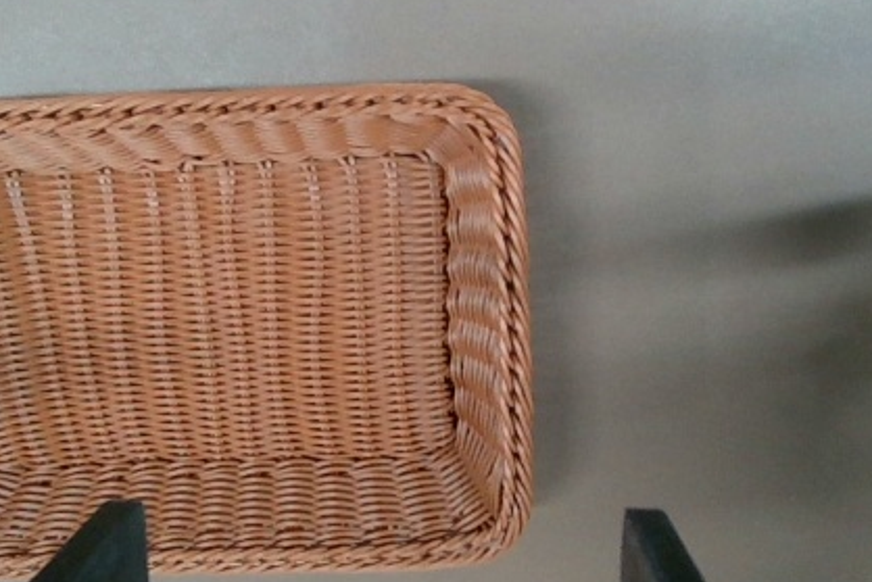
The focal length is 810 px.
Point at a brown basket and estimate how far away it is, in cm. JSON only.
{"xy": [228, 309], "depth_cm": 44.7}
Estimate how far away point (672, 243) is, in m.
0.446
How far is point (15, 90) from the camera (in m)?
0.425
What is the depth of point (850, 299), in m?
0.455
